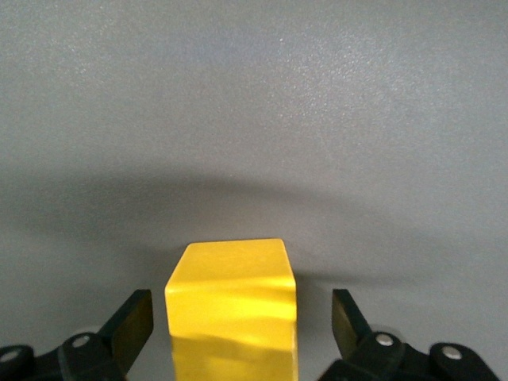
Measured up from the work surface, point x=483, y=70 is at 0.0 centimeters.
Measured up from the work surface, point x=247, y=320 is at 5.2 centimeters.
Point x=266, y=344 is 5.2 centimeters above the work surface.
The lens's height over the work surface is 15.7 centimeters.
